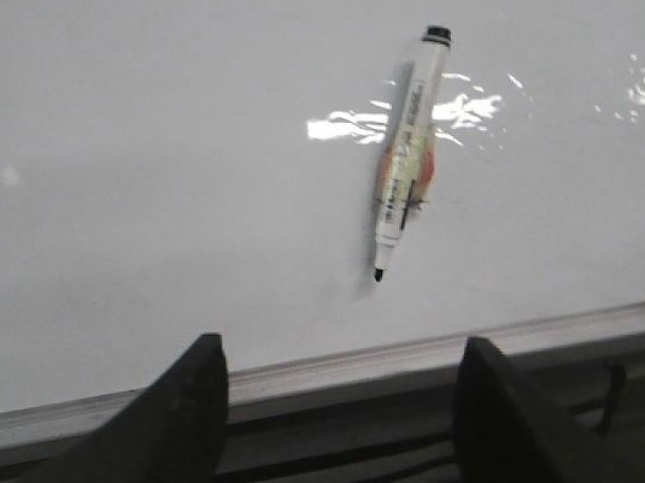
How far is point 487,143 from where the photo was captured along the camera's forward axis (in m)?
0.330

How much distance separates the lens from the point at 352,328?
0.341m

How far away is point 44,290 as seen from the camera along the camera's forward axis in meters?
0.321

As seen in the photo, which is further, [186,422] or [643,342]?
[643,342]

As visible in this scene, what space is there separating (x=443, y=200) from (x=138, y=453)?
0.916 ft

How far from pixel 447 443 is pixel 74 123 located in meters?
0.348

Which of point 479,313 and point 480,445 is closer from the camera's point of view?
point 480,445

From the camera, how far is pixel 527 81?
32.6cm

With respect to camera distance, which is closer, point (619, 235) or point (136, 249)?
point (136, 249)

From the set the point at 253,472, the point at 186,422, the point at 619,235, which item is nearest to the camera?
the point at 186,422

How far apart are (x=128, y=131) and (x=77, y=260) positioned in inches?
2.87

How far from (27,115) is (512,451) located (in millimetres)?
299

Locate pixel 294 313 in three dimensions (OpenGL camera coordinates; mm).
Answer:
(-15, -40, -336)

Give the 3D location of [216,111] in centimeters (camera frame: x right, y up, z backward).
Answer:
(-5.6, 6.9, -31.5)

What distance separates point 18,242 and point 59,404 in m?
0.089

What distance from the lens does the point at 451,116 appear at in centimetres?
32.6

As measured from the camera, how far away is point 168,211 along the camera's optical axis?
32.1 cm

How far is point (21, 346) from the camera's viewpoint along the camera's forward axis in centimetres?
32.5

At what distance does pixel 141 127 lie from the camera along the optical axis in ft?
1.028

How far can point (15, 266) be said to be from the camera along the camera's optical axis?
0.319 m

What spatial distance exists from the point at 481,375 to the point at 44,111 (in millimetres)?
283

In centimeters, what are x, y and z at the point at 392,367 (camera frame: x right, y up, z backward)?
(4.0, -7.2, -34.5)

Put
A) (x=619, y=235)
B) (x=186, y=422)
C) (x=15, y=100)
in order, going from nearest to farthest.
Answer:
(x=186, y=422)
(x=15, y=100)
(x=619, y=235)
